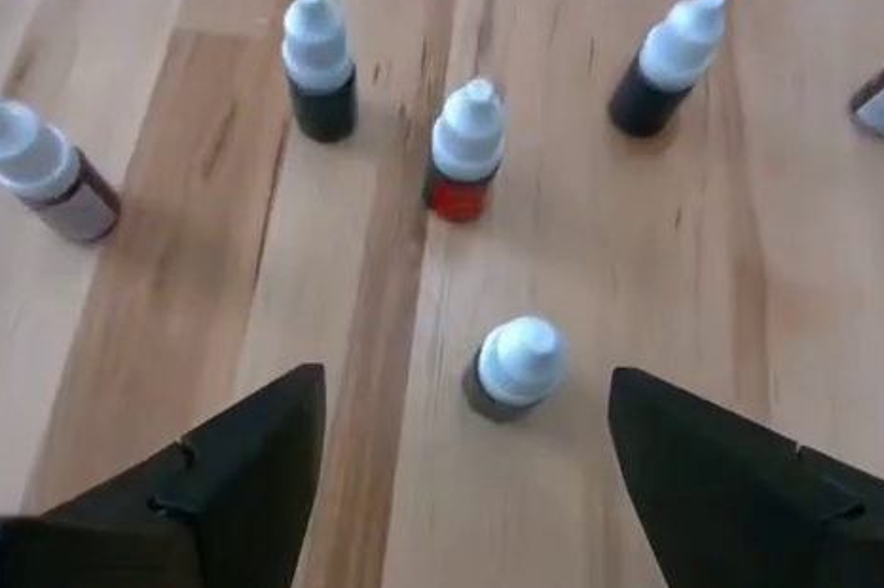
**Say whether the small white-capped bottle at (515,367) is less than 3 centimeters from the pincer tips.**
Yep

